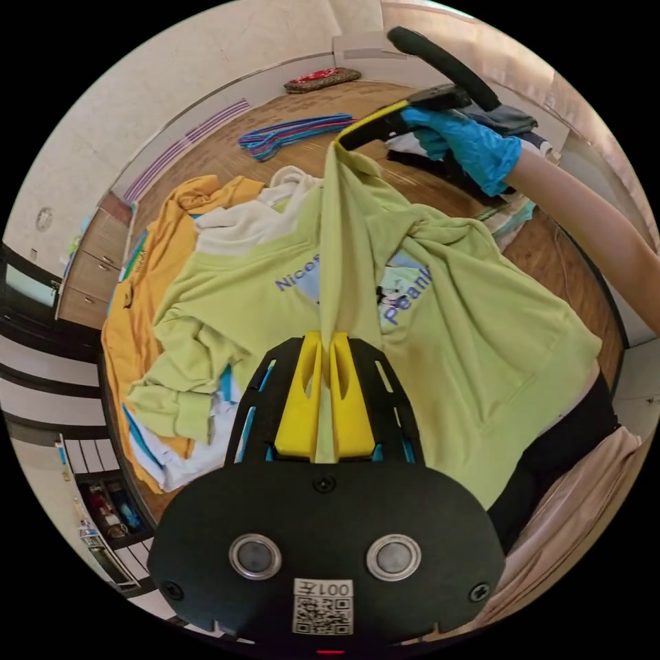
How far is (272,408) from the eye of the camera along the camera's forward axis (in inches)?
2.87

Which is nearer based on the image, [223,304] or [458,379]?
[458,379]

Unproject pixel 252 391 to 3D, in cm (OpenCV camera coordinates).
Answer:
(-3.6, 2.6, 7.9)

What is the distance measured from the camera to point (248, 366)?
26.7cm

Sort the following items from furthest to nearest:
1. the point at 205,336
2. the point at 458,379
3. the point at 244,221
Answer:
the point at 244,221 > the point at 205,336 > the point at 458,379

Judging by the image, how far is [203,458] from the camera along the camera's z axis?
0.301 m

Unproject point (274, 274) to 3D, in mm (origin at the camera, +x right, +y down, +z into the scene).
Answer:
(-101, -101, 315)

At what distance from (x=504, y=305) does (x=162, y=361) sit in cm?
56.9

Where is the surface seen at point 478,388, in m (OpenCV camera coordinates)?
(0.195, 0.073, 0.209)

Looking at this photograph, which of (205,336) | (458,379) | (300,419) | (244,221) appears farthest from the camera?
(244,221)

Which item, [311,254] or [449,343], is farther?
[311,254]

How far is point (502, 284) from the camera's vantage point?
21.1cm

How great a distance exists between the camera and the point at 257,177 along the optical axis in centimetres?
45.7

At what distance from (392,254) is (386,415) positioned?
259mm

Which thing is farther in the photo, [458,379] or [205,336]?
[205,336]

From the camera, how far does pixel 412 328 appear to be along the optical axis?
24.8cm

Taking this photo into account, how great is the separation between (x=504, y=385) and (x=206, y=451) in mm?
537

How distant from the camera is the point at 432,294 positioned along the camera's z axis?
0.825 feet

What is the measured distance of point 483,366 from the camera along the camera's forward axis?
22.2cm

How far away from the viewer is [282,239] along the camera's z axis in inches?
12.38

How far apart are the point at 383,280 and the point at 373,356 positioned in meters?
0.198

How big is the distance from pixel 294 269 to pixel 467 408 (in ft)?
1.111

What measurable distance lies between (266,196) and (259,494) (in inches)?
17.74
